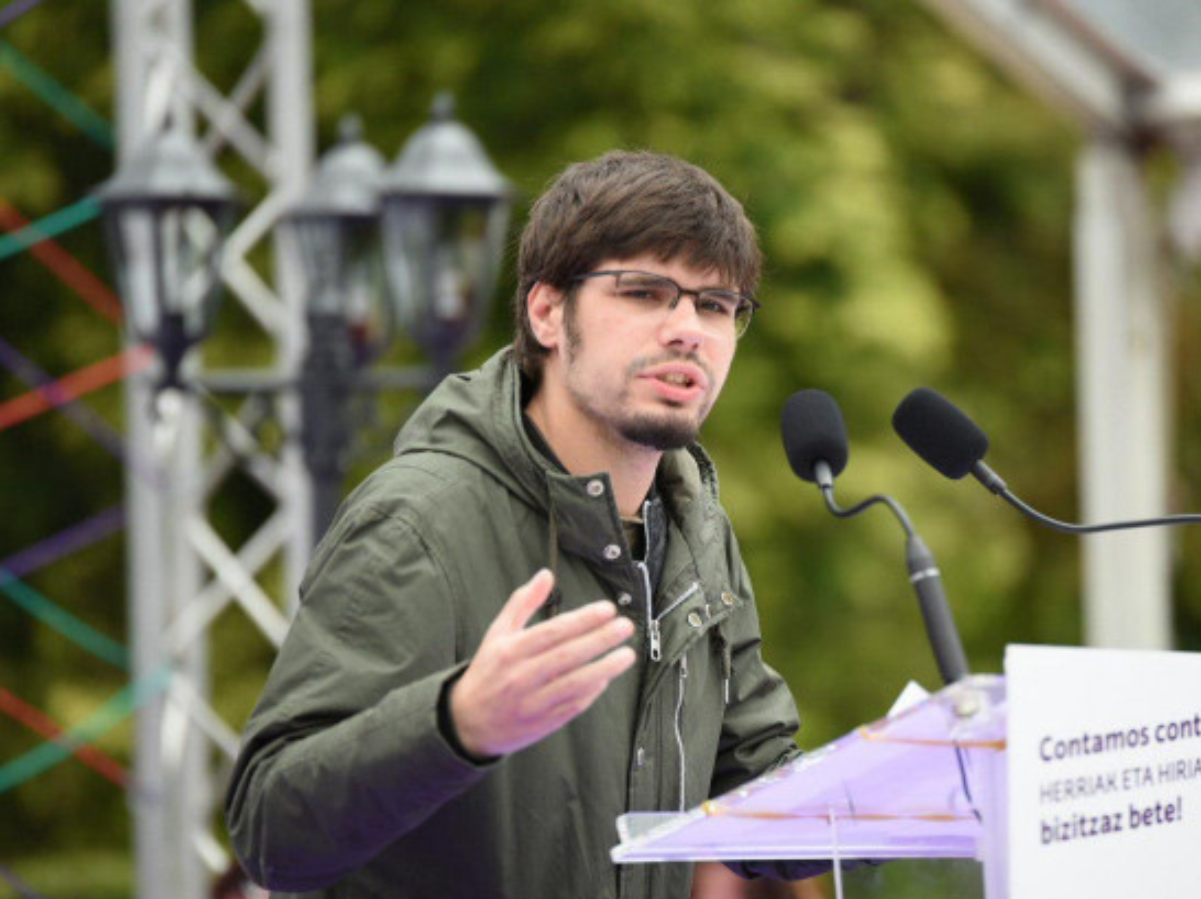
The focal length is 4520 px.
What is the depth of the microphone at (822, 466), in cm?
561.7
